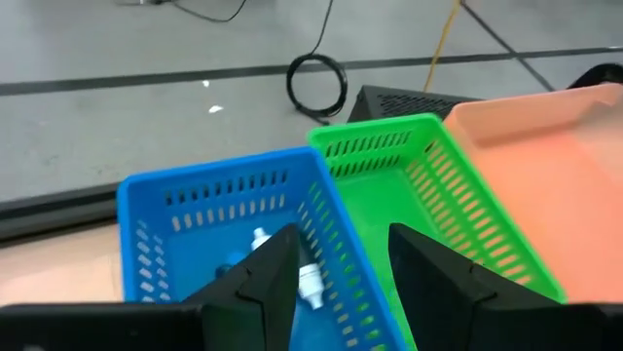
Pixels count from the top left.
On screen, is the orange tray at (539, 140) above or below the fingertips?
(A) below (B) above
(B)
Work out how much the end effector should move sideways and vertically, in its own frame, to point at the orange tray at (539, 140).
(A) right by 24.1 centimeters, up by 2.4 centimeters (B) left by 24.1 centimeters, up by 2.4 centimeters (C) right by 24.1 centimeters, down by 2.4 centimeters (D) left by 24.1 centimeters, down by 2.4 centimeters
(C)
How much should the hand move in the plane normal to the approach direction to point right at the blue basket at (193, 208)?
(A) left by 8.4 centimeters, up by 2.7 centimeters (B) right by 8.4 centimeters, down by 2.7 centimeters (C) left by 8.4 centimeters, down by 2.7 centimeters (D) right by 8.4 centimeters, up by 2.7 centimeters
(C)
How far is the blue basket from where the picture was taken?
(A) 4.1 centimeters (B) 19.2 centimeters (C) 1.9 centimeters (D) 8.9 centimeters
(B)
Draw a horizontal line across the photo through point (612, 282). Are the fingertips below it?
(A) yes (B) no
(B)
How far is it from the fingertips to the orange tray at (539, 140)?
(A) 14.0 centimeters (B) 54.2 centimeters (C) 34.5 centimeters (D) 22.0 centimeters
(C)
